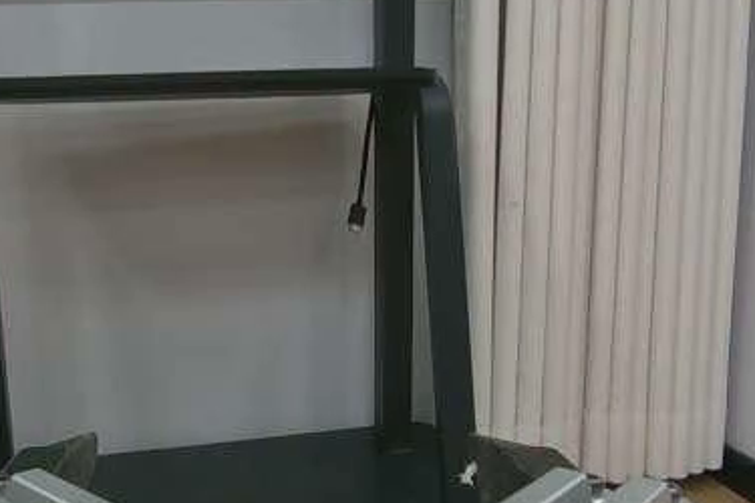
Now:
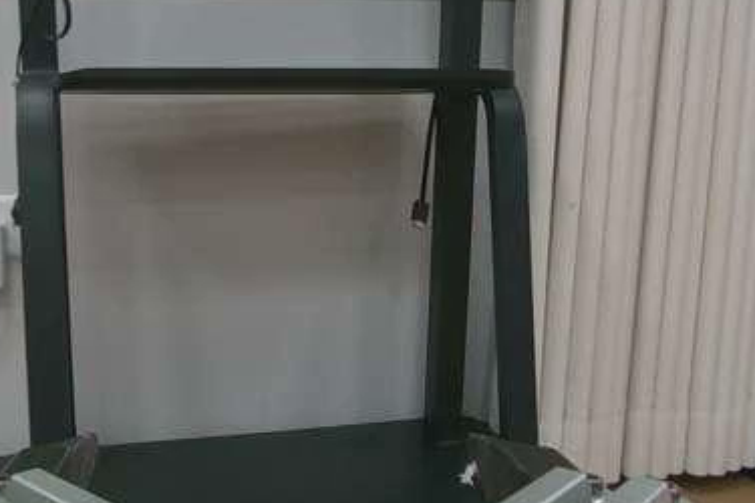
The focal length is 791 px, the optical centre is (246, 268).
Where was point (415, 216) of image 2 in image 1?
[351, 220]
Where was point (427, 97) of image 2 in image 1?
[364, 97]
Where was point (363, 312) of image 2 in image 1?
[311, 319]
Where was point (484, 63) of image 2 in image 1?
[419, 61]
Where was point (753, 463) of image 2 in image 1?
[717, 465]
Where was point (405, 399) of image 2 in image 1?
[357, 406]
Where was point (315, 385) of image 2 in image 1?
[264, 394]
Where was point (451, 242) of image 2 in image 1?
[393, 245]
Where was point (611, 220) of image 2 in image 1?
[556, 218]
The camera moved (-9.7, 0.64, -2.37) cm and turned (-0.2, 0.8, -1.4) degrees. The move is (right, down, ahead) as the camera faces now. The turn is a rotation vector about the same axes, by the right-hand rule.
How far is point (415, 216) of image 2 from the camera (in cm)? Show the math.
Match in image 1: (351, 220)
Lens distortion: small
With the camera's turn undone = (351, 220) rotated by (0.2, -0.8, 1.4) degrees = (341, 220)
Disparity in x = 341 - 415 = -74 px
Pixels from centre = 341 - 246 = 95 px
Depth = (focal length * move right - pixels from centre * move ahead) / disparity = (791 * (-9.7) - 95 * (-2.37)) / (-74) = (-7672.7 - (-225.15)) / (-74) = -7447.55 / (-74) = 100.6 cm
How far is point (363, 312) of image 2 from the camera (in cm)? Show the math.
Match in image 1: (311, 319)
Lens distortion: small
With the camera's turn undone = (311, 319) rotated by (0.2, -0.8, 1.4) degrees = (299, 318)
Disparity in x = 299 - 363 = -64 px
Pixels from centre = 299 - 246 = 53 px
Depth = (focal length * move right - pixels from centre * move ahead) / disparity = (791 * (-9.7) - 53 * (-2.37)) / (-64) = (-7672.7 - (-125.61)) / (-64) = -7547.09 / (-64) = 117.9 cm
